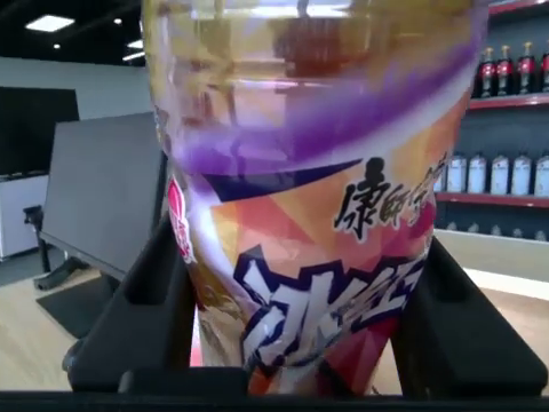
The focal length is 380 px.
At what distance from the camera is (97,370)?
6.5 cm

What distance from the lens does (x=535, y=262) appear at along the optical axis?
1.507 ft

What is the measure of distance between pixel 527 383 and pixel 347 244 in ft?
0.123

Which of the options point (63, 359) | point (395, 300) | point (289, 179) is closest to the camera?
point (289, 179)

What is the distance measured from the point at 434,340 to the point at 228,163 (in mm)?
51

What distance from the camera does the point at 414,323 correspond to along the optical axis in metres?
0.082

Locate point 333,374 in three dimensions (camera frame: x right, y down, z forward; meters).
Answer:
(0.013, 0.038, 0.086)

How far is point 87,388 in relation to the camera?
63 millimetres

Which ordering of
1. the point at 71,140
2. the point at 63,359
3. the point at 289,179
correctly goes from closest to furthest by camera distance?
the point at 289,179
the point at 63,359
the point at 71,140

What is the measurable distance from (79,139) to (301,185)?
826 mm

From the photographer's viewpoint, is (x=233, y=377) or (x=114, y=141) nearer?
(x=233, y=377)

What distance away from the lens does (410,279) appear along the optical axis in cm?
8.0

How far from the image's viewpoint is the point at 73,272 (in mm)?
897

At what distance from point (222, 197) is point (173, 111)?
17 mm

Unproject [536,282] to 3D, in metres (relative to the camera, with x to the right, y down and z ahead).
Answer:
(0.275, 0.080, 0.404)

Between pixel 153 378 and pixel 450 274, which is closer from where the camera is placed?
pixel 153 378

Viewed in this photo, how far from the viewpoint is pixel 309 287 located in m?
0.070

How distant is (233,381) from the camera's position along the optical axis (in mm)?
61

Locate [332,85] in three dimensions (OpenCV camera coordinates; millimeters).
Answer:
(8, -17, 54)

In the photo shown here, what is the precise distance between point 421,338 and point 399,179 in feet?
0.117

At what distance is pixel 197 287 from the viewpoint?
0.087 metres

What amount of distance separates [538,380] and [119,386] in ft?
0.232

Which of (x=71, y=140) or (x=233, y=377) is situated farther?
(x=71, y=140)
